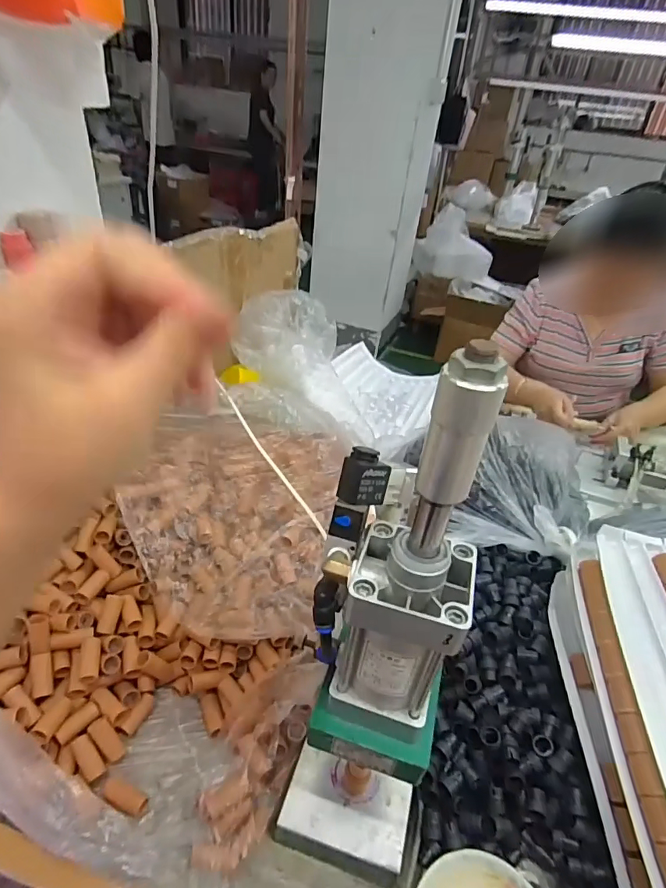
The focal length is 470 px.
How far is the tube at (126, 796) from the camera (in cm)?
49.4
